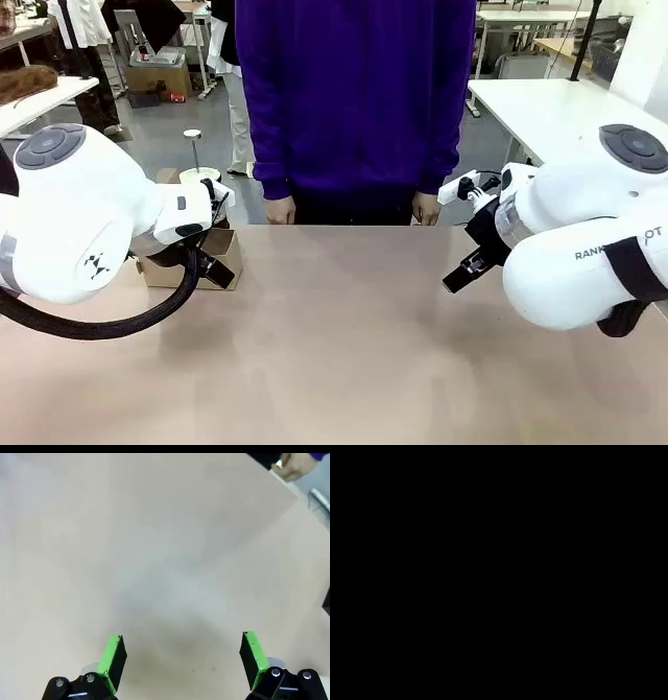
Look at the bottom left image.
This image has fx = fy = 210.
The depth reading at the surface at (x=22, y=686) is 21.6 cm.
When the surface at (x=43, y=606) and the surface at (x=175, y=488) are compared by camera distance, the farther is the surface at (x=175, y=488).
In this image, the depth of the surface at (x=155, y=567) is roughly 25.5 cm.
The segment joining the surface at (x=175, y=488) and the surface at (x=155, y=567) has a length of 11.6 cm.
